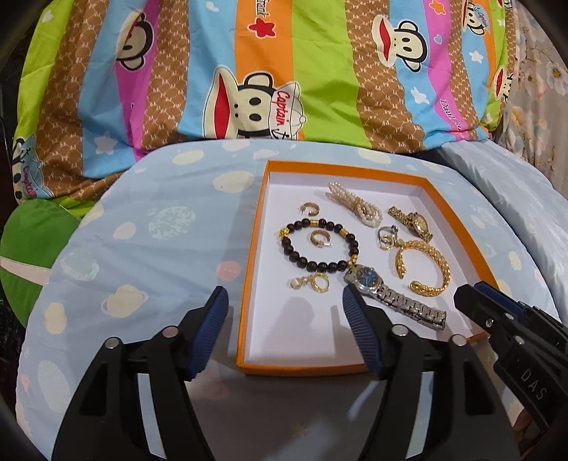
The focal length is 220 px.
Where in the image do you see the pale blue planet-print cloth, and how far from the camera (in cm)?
(142, 248), 17.1 cm

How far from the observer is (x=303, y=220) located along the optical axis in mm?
199

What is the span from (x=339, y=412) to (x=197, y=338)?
93 millimetres

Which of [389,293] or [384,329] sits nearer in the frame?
[384,329]

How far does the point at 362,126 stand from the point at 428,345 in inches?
18.72

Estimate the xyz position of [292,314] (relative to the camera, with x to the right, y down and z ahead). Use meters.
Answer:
(0.006, 0.056, 0.139)

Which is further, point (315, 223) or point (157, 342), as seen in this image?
point (315, 223)

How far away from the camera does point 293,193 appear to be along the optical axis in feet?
0.783

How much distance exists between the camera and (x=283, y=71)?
380 millimetres

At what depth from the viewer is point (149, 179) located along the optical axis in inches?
9.99

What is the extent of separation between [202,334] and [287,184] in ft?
0.665

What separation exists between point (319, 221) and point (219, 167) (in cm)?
16.2

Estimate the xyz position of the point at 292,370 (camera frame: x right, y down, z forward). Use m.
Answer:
(0.004, 0.070, 0.093)

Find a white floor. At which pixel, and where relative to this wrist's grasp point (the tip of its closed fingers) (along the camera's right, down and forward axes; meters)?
(271, 272), offset (-0.009, -0.003, 0.033)

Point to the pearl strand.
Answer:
(355,204)

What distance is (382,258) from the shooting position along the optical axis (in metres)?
0.177

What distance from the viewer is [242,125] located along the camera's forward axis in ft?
1.285

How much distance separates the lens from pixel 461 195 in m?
0.281

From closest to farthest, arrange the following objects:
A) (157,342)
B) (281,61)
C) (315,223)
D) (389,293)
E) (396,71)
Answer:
(157,342), (389,293), (315,223), (281,61), (396,71)

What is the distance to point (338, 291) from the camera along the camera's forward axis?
153 millimetres

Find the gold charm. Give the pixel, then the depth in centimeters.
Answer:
(312, 282), 15.5 centimeters

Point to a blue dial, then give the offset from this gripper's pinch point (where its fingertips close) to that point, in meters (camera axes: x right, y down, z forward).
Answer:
(366, 277), offset (0.062, 0.000, 0.023)
